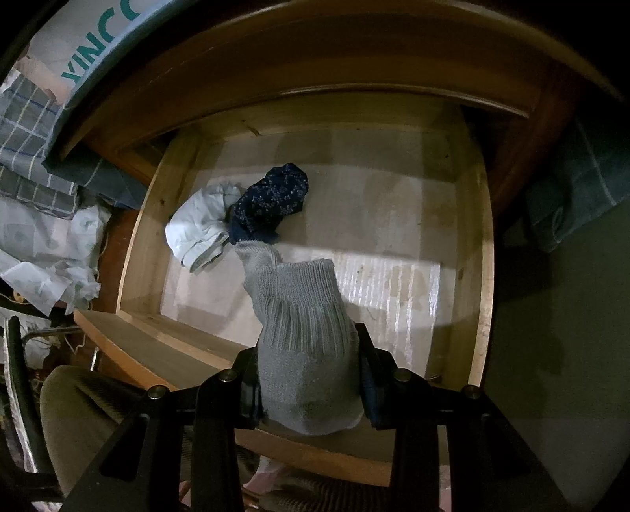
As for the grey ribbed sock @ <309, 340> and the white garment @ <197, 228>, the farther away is the white garment.
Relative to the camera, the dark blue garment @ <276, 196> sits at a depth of 23.4 cm.
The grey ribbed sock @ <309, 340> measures 4.0 cm across.
